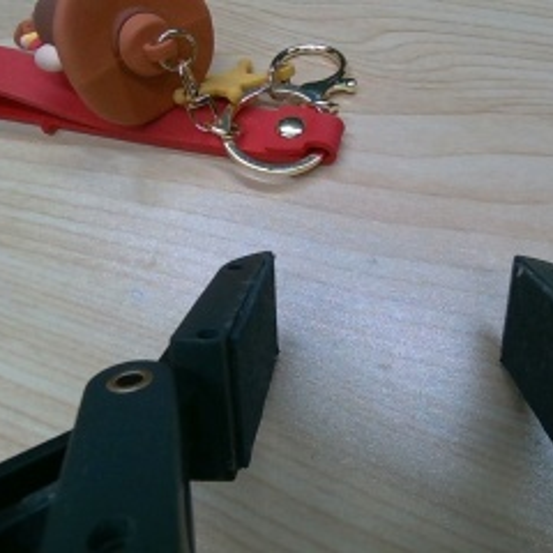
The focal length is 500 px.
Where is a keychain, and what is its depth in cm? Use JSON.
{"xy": [109, 77], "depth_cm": 11.8}
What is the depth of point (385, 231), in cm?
12.4
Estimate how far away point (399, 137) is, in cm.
14.0
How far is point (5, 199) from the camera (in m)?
0.128
